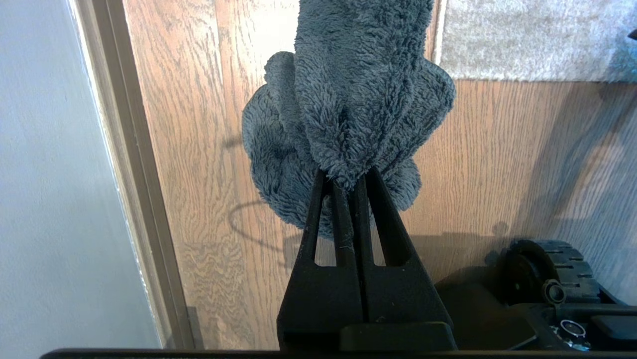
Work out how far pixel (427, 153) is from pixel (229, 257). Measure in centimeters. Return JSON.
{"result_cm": 37.3}
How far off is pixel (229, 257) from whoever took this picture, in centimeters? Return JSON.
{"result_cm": 56.9}
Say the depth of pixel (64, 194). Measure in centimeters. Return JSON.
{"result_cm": 34.3}
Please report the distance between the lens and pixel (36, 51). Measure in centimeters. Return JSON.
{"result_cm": 30.3}
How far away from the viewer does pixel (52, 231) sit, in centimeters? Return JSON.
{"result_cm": 33.1}
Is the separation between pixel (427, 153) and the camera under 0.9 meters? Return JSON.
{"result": true}
